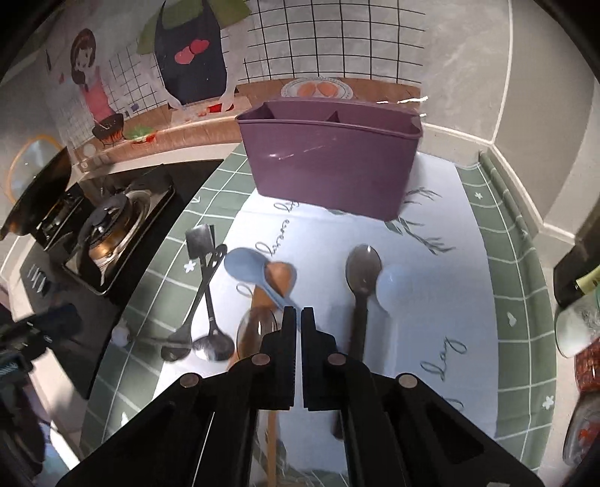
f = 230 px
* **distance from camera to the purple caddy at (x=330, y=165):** 21.1 centimeters
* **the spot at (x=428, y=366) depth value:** 14.7 centimeters
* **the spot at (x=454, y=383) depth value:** 13.3 centimeters
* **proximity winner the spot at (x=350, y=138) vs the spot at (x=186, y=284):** The spot at (x=350, y=138)
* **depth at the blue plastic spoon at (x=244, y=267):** 22.3 centimeters
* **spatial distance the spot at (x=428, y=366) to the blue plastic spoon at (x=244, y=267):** 19.0 centimeters
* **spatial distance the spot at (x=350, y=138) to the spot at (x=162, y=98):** 44.7 centimeters
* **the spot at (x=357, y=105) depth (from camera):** 21.4 centimeters
